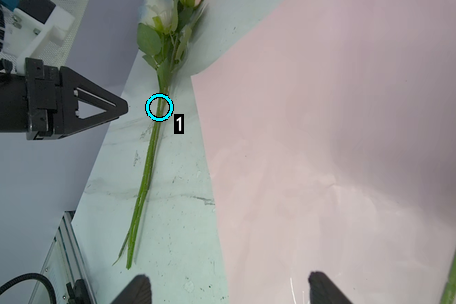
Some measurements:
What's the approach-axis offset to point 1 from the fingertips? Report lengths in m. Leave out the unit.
0.326
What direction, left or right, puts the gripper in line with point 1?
left
